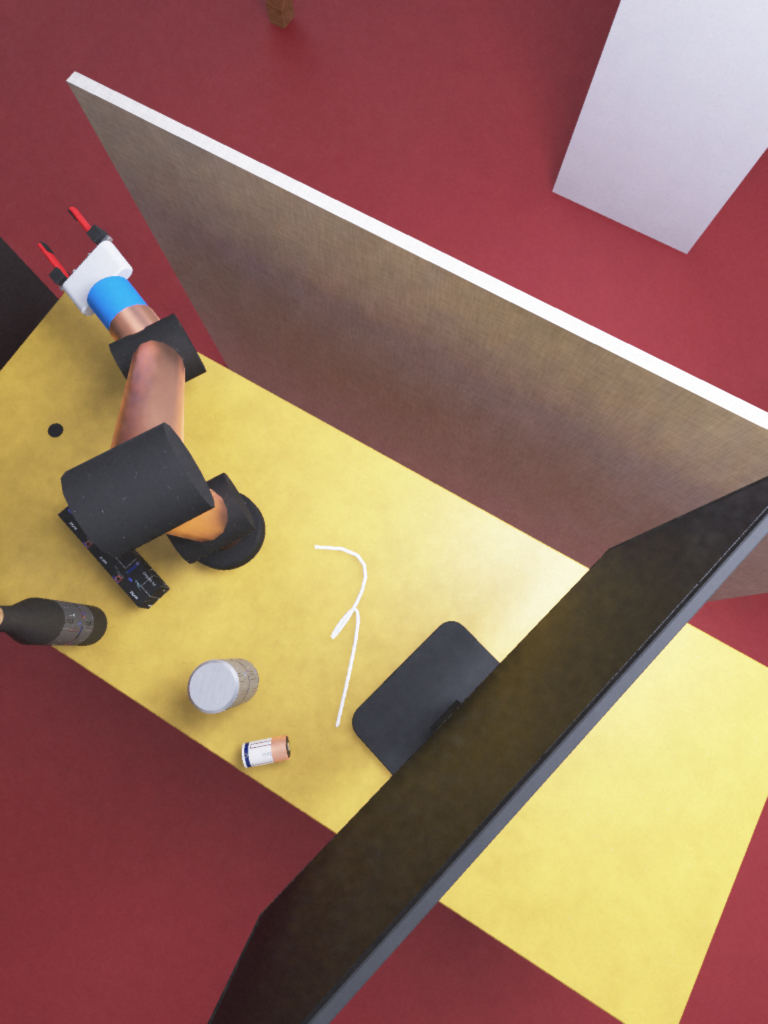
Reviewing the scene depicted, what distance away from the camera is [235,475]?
90.4 cm

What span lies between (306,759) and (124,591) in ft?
1.182

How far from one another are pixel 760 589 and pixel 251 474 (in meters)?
0.973

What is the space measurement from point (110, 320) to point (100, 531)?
447mm

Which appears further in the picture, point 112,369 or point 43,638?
point 112,369

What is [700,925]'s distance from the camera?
75.0cm

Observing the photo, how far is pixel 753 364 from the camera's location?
1.684m

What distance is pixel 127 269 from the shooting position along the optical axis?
0.821 meters

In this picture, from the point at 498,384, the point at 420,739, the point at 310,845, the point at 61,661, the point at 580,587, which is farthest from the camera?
the point at 61,661

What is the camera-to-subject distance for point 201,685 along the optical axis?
2.330 ft

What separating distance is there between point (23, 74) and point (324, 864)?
2.641m

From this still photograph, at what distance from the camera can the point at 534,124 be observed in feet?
6.241

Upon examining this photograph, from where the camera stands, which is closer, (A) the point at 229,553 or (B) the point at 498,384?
(A) the point at 229,553

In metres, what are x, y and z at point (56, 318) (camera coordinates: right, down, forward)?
(-0.569, -0.336, 0.975)

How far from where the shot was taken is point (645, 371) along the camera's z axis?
0.707 m

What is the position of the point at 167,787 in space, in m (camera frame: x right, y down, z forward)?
(-0.546, 0.695, 1.415)

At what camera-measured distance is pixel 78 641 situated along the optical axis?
0.792 metres

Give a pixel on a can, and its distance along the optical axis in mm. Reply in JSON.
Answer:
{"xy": [222, 684], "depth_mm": 710}
